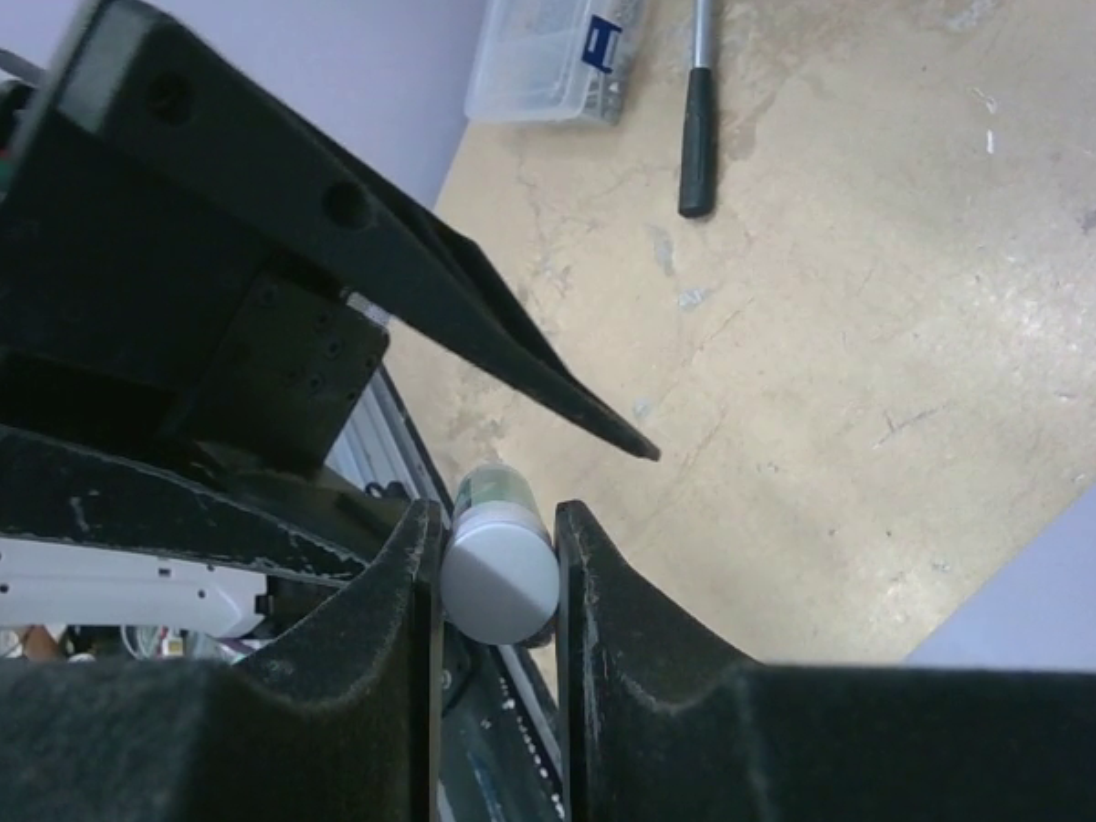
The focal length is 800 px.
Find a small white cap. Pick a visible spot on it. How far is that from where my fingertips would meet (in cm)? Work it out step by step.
Where the fingertips would meet: at (501, 571), depth: about 14.8 cm
Small white cap: at (499, 565), depth: about 12.6 cm
Forward = object depth - fingertip depth = 12.6 - 14.8 = -2.2 cm
Right of the fingertips: about 0.0 cm
Down from the fingertips: about -0.5 cm
Total distance = sqrt(forward^2 + right^2 + down^2) = sqrt((-2.2)^2 + 0.0^2 + (-0.5)^2) = 2.3 cm
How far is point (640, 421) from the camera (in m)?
0.458
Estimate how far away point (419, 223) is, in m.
0.179
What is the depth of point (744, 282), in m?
0.405
